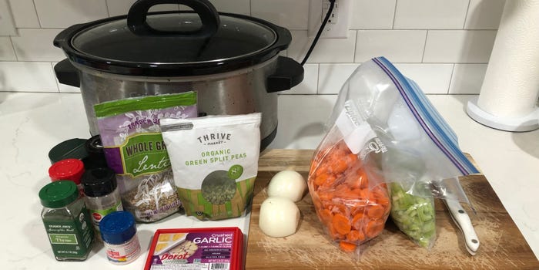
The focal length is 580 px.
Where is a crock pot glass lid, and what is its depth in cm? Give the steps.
Pixel: (175, 40)
Edge pixels: (71, 43), (275, 37)
Apparent span = √((275 − 71)² + (43 − 37)²) = 204 px
Real span ≈ 30.9 cm
Distance from the camera = focal length × real span ÷ apparent span = 580 × 30.9 ÷ 204 = 87.9 cm
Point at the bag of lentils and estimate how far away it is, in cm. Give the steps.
Pixel: (143, 150)
Edge pixels: (140, 98), (146, 221)
Apparent span = √((146 − 140)² + (221 − 98)²) = 123 px
Real span ≈ 17.1 cm
Distance from the camera = focal length × real span ÷ apparent span = 580 × 17.1 ÷ 123 = 80.6 cm
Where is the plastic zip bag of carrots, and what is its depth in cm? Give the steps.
Pixel: (383, 160)
Edge pixels: (357, 251), (394, 68)
Apparent span = √((394 − 357)² + (251 − 68)²) = 187 px
Real span ≈ 25.4 cm
Distance from the camera = focal length × real span ÷ apparent span = 580 × 25.4 ÷ 187 = 78.8 cm
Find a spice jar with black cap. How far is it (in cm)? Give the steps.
Pixel: (101, 194)
Edge pixels: (99, 167), (99, 238)
Apparent span = 238 − 167 = 71 px
Real span ≈ 9.5 cm
Distance from the camera = focal length × real span ÷ apparent span = 580 × 9.5 ÷ 71 = 77.6 cm
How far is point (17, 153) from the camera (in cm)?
101.9
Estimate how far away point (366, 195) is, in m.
0.78
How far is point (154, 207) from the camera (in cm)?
84.1
